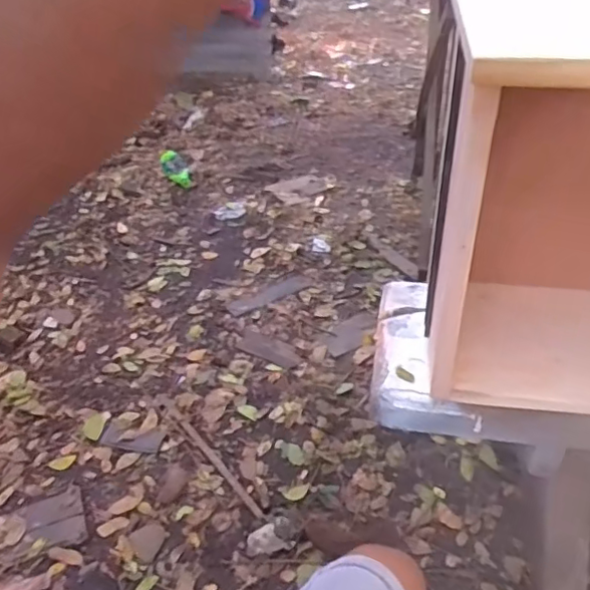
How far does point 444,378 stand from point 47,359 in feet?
2.902

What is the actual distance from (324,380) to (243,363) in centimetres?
17.5

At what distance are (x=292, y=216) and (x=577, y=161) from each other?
107.1 cm

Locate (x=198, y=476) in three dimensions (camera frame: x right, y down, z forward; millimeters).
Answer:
(-165, 308, 1014)

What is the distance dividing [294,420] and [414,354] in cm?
48.8

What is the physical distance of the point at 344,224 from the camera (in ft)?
5.354

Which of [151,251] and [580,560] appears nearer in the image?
[580,560]

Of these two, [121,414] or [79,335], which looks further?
[79,335]

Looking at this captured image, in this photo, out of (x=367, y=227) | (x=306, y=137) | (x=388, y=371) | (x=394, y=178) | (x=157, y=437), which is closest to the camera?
(x=388, y=371)

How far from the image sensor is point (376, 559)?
2.094ft

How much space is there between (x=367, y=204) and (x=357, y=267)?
1.049ft

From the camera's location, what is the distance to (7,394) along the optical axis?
1110mm

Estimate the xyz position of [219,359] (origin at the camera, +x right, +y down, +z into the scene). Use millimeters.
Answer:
(-160, 135, 1234)

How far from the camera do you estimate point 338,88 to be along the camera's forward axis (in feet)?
7.925

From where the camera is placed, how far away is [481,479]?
3.315ft

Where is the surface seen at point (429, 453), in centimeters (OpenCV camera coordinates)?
(24.3, 28.3, 105.5)

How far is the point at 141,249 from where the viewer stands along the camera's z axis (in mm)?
1535

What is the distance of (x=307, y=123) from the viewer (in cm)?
212.6

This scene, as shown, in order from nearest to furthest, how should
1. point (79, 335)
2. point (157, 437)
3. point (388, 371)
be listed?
point (388, 371)
point (157, 437)
point (79, 335)

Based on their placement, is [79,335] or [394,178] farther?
[394,178]

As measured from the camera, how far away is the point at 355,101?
2300 mm

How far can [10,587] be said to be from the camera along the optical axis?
0.854 metres

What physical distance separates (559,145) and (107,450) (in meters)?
0.874
